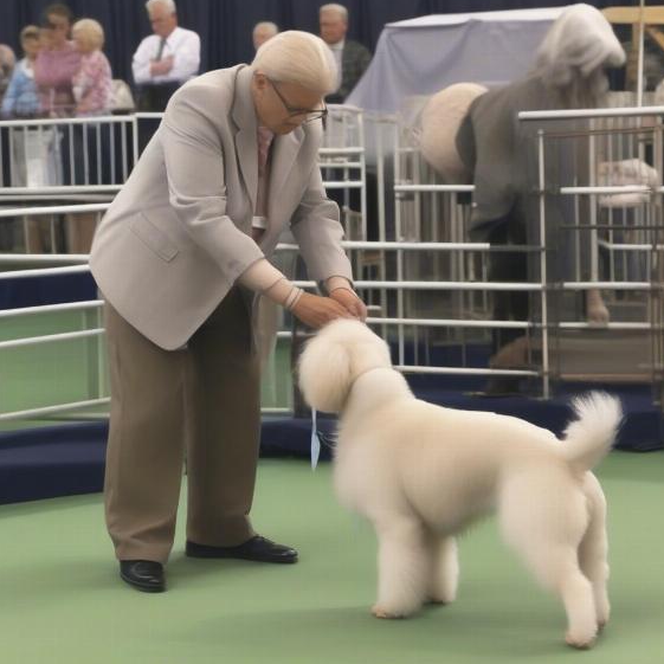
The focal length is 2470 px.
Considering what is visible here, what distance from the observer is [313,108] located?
18.1ft

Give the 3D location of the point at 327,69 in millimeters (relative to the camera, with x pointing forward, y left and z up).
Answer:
(5470, 10, 581)

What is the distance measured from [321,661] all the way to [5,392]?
4.60m

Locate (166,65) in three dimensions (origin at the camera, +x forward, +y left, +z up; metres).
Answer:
(15.00, 1.01, 1.62)

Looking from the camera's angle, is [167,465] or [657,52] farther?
[657,52]

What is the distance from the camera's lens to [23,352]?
9.25 meters

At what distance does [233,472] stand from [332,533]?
20.8 inches

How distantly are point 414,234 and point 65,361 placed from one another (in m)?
1.66

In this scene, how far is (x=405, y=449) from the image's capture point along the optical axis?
5.10 metres

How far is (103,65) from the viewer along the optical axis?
15.2 metres

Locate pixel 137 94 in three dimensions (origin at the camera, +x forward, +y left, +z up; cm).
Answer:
(1533, 120, 148)

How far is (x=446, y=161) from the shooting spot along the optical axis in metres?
9.60

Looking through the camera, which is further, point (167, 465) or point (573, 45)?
point (573, 45)

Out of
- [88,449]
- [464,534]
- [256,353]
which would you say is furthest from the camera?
[88,449]

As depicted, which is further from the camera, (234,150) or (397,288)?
(397,288)

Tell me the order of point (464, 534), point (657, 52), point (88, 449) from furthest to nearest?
point (657, 52), point (88, 449), point (464, 534)

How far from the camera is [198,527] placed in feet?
21.0

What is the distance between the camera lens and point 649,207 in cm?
853

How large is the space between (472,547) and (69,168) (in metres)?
8.68

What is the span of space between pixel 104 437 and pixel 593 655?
358cm

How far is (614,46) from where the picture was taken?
8671mm

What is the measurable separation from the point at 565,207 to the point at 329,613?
11.4ft

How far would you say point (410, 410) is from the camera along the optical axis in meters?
5.20
